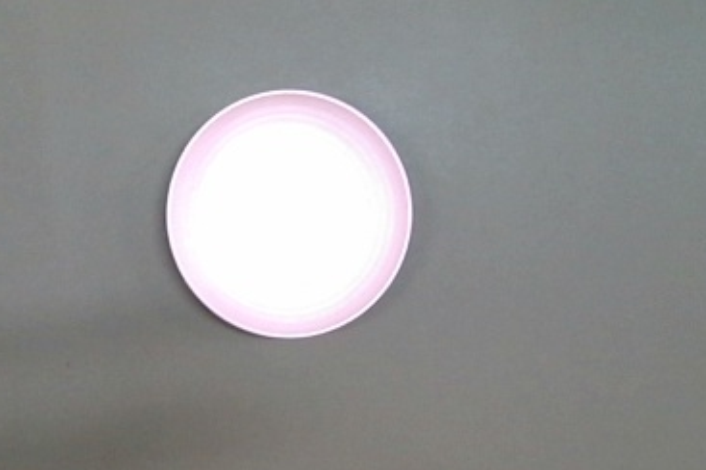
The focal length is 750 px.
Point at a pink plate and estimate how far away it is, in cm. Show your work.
Position in the image: (289, 216)
Opposite edges: (289, 91), (289, 338)
Size in the image = 338 - 91 = 247 px
Real size ≈ 19.6 cm
Distance = focal length × real size / size in the image = 750 × 19.6 / 247 = 59.5 cm
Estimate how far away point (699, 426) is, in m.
0.676
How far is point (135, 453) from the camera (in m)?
0.632
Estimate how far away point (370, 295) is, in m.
0.615
